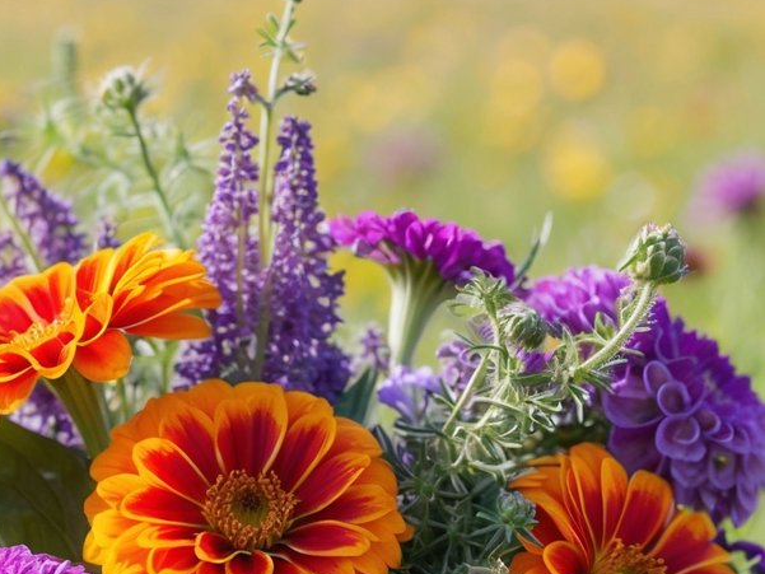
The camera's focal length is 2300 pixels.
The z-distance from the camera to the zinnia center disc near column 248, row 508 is 0.587 meters.
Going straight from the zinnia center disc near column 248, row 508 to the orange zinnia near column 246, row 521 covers 0.004 meters.
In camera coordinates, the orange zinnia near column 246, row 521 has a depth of 0.585 meters.
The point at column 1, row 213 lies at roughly 0.661 meters from the camera.
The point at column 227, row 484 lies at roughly 0.588 meters from the camera.
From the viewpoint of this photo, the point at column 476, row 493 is 0.588 meters away.
